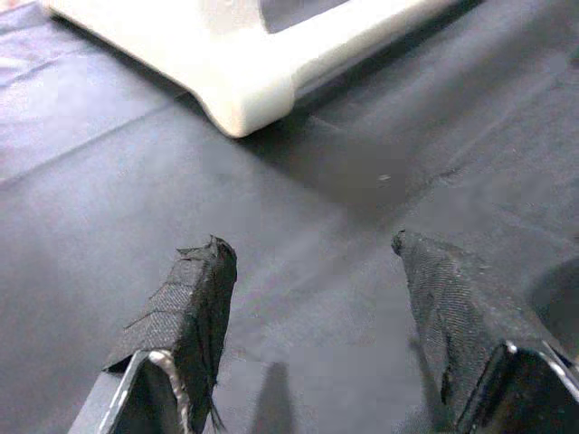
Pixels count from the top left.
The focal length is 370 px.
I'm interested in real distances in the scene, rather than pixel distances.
Checking: how far is the spot at x=374, y=203 from the spot at x=346, y=240? Reply in plain English.

Best guess: 2.7 cm.

Work out how far the spot at x=374, y=203 is from the camera's viewpoint. Reply in plain English.

I'd estimate 18.7 cm.

Give me the range from the camera to the spot at x=497, y=348. Reply in plain English.

About 6.1 cm.

